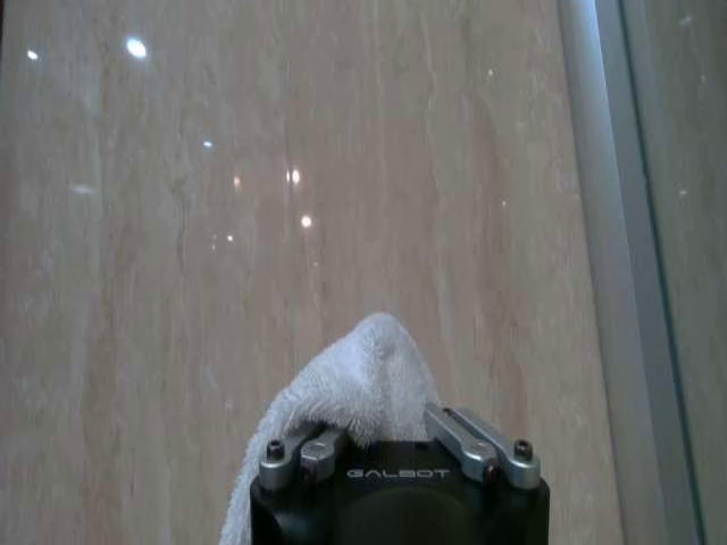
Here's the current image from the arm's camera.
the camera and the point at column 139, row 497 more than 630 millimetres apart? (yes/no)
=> No.
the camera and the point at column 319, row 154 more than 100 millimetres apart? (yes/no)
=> Yes.
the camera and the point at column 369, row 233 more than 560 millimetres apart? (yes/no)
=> No.
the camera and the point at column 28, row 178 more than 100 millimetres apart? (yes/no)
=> Yes.
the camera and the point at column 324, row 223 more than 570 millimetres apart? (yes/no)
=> No.
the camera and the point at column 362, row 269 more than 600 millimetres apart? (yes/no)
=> No.
